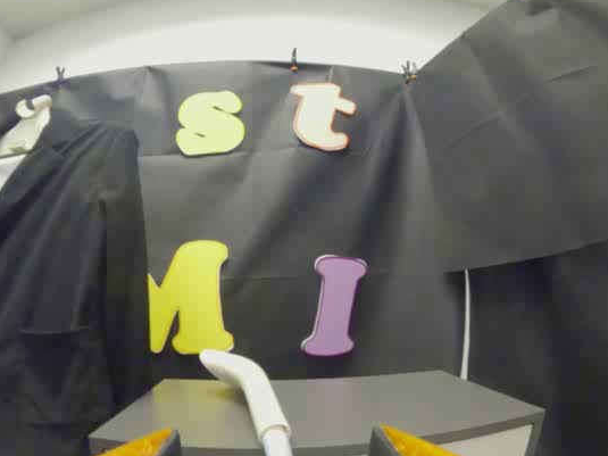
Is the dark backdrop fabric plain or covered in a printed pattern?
It is plain, with only some creases and folds showing.

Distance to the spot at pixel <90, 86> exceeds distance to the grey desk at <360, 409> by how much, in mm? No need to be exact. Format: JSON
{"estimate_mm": 625}

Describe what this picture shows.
A white, curved, wand-like object stands in front of a grey-topped piece of furniture, with colourful letters on a black cloth backdrop and a dark garment hanging at the left.

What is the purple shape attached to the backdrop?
A letter I

